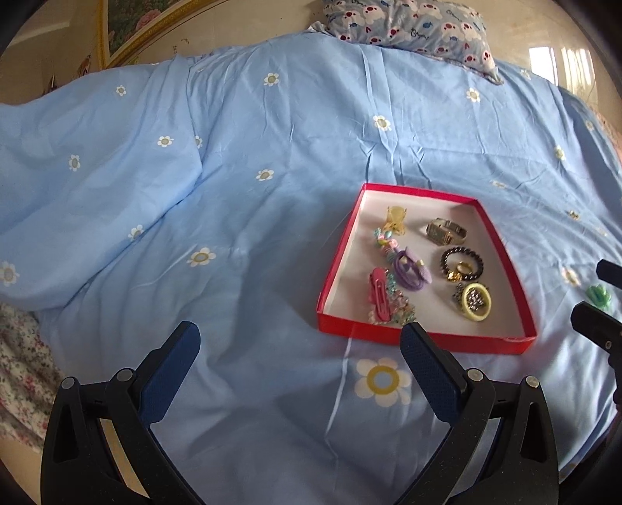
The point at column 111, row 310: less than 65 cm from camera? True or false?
true
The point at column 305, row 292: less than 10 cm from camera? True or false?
false
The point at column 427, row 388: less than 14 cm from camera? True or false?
true
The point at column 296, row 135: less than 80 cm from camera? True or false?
true
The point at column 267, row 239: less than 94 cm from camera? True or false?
true
